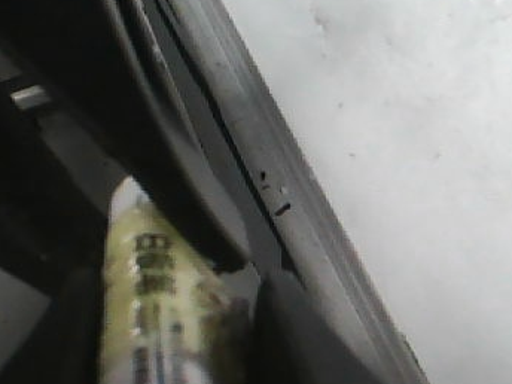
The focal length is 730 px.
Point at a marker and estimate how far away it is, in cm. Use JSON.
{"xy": [155, 383], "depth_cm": 8.4}
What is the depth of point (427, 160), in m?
0.207
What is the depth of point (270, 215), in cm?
23.2
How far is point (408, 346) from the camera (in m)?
0.203
